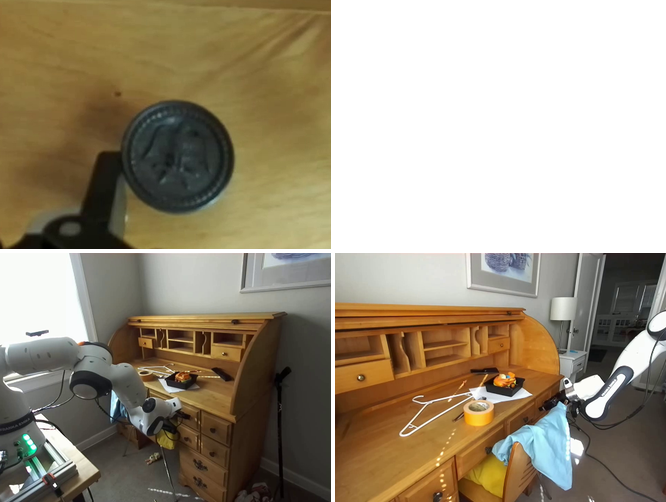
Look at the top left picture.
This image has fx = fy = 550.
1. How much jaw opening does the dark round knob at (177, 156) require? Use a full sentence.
The dark round knob at (177, 156) is roughly 3.1 centimetres across.
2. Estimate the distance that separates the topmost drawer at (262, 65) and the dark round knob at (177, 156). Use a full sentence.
As the crow flies, the topmost drawer at (262, 65) to the dark round knob at (177, 156) is 5.1 centimetres.
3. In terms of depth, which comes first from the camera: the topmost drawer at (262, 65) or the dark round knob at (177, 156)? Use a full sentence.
Between the dark round knob at (177, 156) and the topmost drawer at (262, 65), the nearer to the camera turns out to be the dark round knob.
